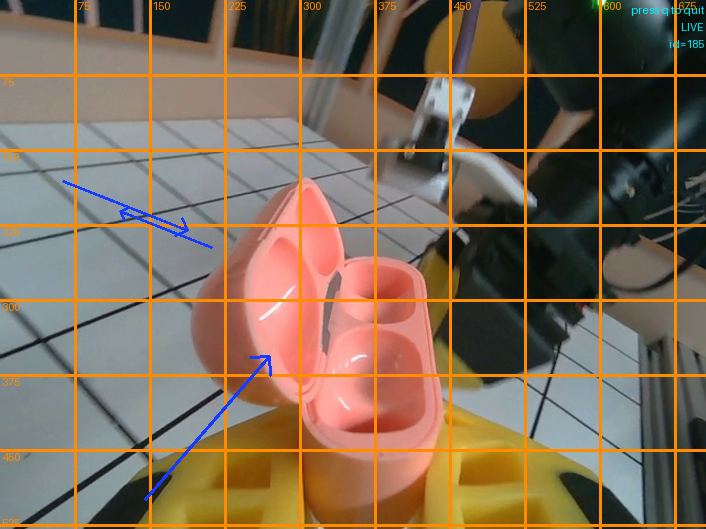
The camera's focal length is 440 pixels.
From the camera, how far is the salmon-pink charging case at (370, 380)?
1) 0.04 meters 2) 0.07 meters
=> 2
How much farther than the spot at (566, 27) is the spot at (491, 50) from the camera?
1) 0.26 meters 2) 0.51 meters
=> 2
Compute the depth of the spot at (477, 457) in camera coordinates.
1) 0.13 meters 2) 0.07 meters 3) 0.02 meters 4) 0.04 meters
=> 2
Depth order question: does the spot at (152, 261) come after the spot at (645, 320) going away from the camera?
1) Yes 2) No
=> 2
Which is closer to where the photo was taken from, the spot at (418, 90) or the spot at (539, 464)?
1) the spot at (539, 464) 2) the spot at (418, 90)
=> 1
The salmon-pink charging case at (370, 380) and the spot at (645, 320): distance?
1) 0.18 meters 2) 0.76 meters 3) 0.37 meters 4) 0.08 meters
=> 2
